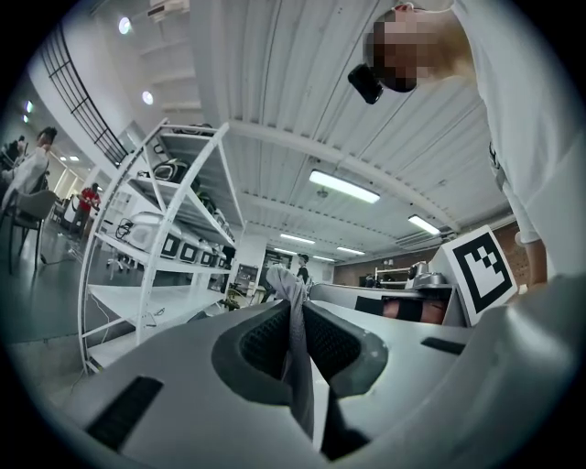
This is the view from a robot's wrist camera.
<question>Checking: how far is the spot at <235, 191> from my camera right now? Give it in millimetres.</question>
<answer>About 3206 millimetres</answer>
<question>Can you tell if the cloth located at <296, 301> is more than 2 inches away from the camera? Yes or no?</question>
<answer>Yes</answer>
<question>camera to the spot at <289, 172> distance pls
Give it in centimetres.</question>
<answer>About 244.0 centimetres</answer>
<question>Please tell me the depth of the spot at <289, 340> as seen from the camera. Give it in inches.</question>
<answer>About 3.7 inches</answer>
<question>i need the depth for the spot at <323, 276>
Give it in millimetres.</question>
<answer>About 5246 millimetres</answer>
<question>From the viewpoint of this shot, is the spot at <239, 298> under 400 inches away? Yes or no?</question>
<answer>Yes</answer>
